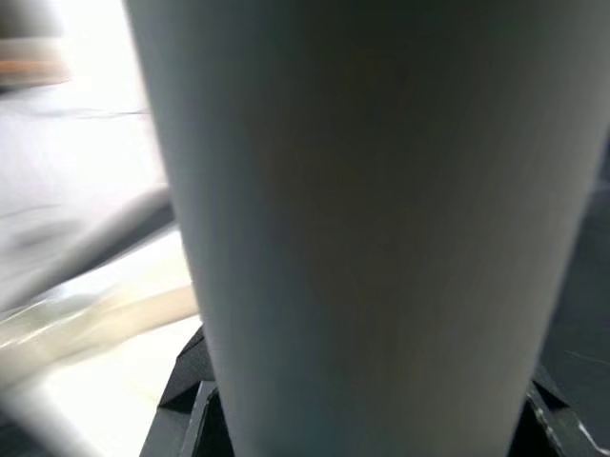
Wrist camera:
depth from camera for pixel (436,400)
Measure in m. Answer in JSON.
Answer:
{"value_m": 0.056}
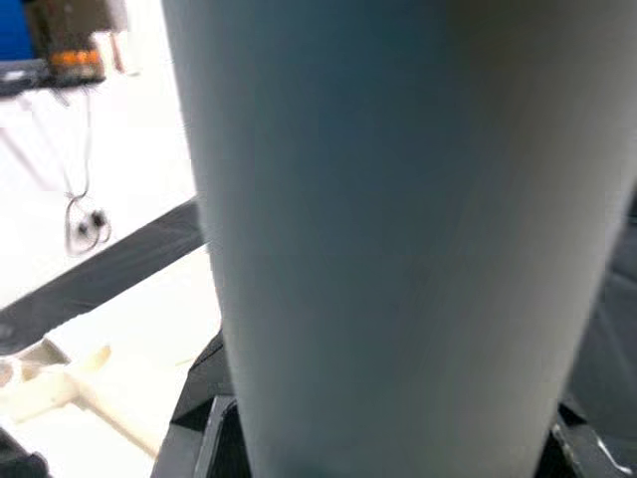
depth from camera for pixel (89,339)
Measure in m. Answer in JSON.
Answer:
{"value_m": 0.341}
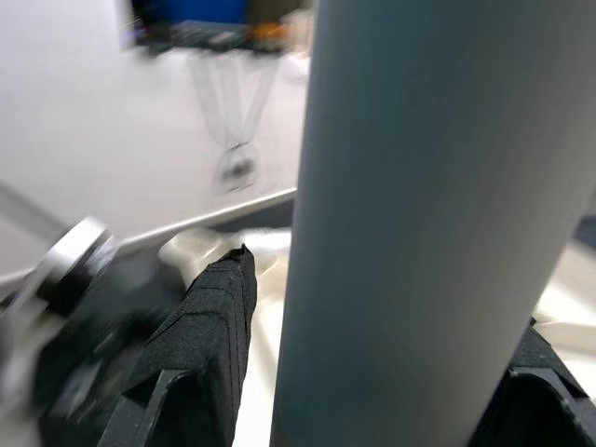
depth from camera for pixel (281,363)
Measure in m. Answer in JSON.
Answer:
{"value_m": 0.066}
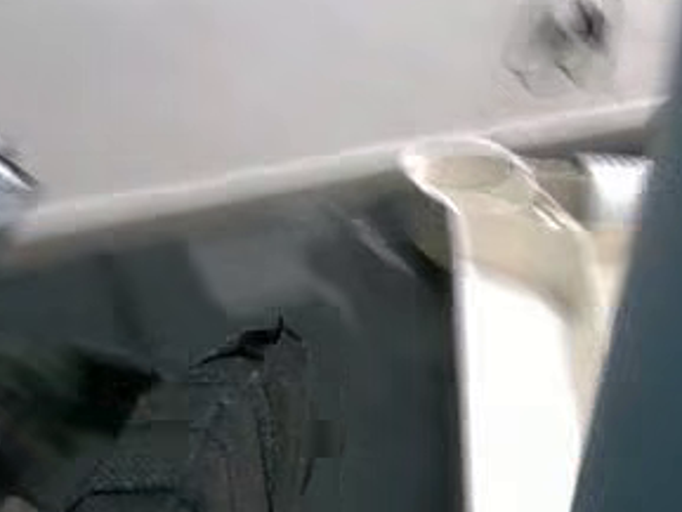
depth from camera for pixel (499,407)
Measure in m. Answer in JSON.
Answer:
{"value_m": 0.326}
